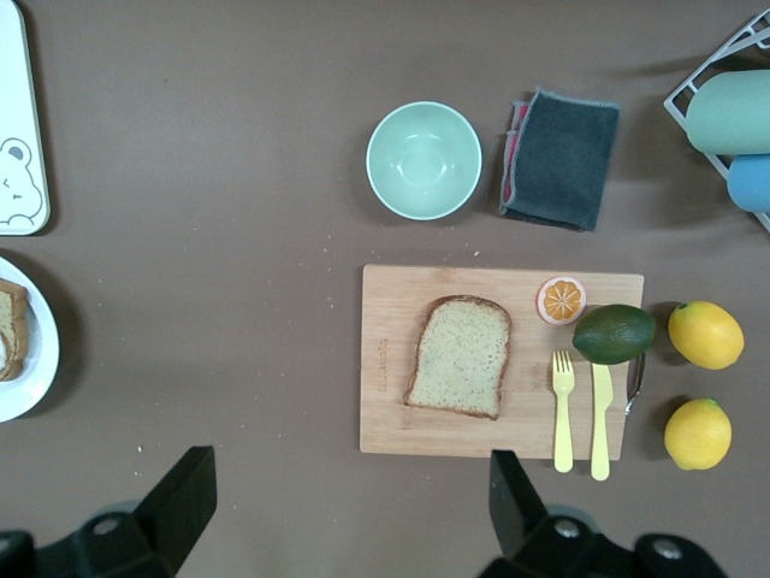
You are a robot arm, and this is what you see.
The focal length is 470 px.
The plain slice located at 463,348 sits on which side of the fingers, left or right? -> Right
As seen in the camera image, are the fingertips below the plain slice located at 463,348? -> Yes
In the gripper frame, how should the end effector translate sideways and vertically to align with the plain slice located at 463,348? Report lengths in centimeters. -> Right: 10.3 cm, down: 5.1 cm
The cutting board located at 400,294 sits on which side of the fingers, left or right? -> Right
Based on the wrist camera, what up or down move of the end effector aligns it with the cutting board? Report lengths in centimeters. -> Up: 1.1 cm
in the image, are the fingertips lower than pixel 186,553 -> No
